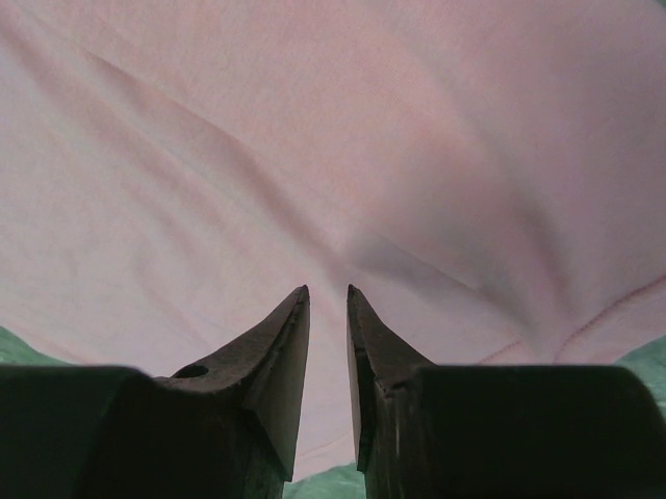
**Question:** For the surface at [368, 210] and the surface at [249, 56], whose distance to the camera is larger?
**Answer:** surface at [368, 210]

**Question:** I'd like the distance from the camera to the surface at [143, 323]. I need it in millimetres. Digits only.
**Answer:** 235

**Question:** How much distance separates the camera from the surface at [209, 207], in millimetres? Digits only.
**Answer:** 168

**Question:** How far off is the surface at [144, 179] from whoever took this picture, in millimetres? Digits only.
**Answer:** 166

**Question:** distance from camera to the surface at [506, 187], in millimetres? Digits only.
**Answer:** 133

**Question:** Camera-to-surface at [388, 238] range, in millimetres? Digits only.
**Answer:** 157

